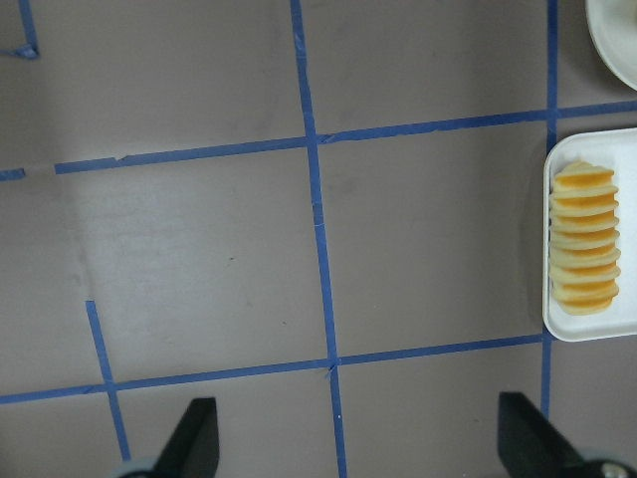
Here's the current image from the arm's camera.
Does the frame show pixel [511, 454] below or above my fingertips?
Below.
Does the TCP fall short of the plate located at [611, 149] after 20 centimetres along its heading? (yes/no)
Yes.
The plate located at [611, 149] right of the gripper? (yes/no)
Yes.
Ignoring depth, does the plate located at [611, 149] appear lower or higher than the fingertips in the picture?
Higher.
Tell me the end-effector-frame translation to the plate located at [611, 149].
27.9 centimetres right; 11.3 centimetres up; 31.8 centimetres forward.
